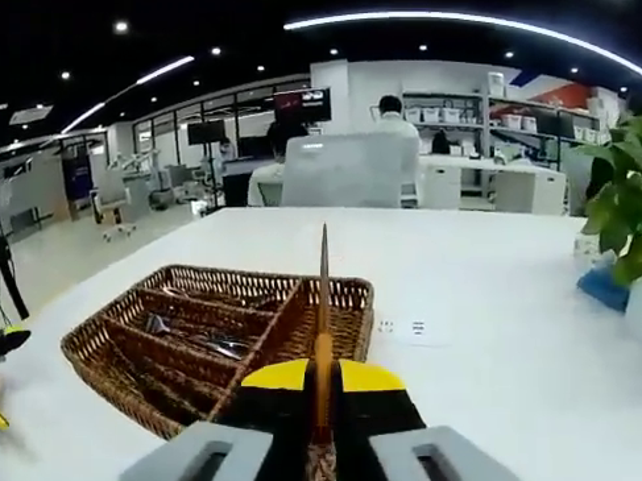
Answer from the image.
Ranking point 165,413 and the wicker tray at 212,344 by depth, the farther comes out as the wicker tray at 212,344.
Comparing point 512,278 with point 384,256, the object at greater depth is point 384,256.
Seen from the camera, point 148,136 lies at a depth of 4.868 meters.
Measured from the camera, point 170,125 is 4.816 meters away.
